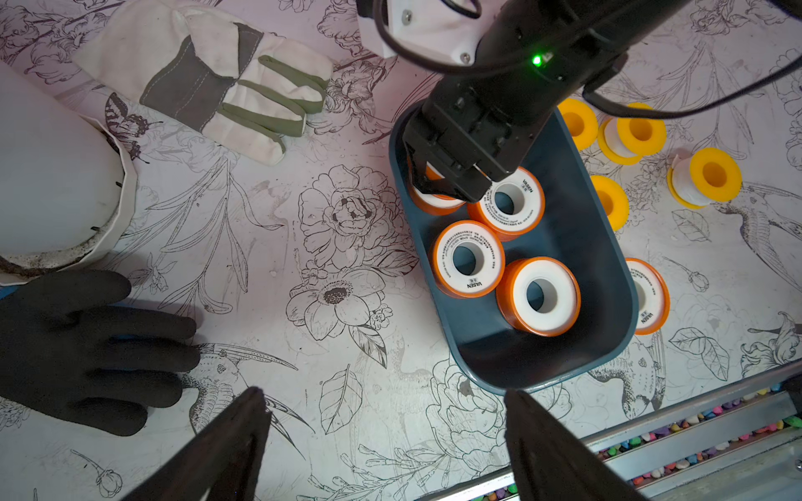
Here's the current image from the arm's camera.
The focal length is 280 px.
Does the gripper move away from the storage box at 489,351 when it travels right? Format: JSON
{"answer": false}

Should the gripper move right or left so that it ends up farther from the orange spool at 433,205? Format: JSON
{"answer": "left"}

Taking the white work glove at 207,78 as the fixed target, in which direction, right or left, must the black glove at 86,347 travel within the frame? Format: JSON
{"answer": "right"}

